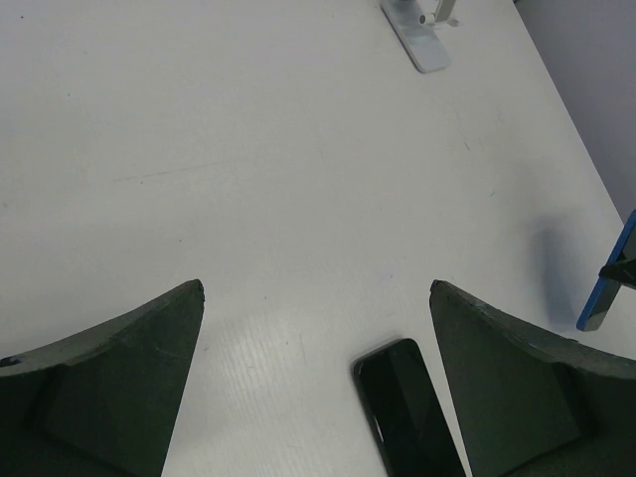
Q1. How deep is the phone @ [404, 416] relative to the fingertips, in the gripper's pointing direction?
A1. ~1.4 cm.

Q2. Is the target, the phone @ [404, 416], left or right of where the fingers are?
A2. Right.

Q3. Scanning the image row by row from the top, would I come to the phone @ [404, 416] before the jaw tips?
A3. No.

